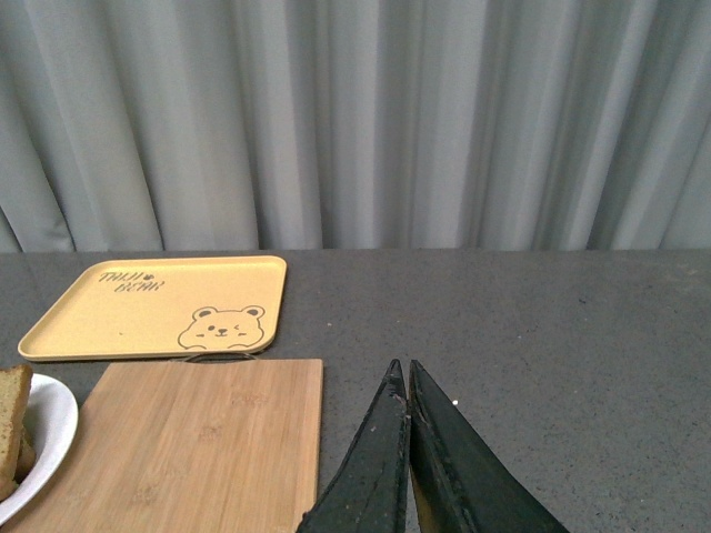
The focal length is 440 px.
Q: From the camera, how far is the spot at (378, 136) (cm)? Answer in a sentence.
A: From where the picture was taken, the spot at (378, 136) is about 67.0 cm away.
Q: If I'm looking through this camera, how far away is the spot at (8, 363) (cm)? Answer in a sentence.
A: The spot at (8, 363) appears at a camera distance of 51.5 cm.
Q: Estimate the distance that separates the spot at (8, 363) and the spot at (552, 49). I need it in cm. Answer in a sentence.
A: Measured point to point, the spot at (8, 363) and the spot at (552, 49) are 80.3 cm apart.
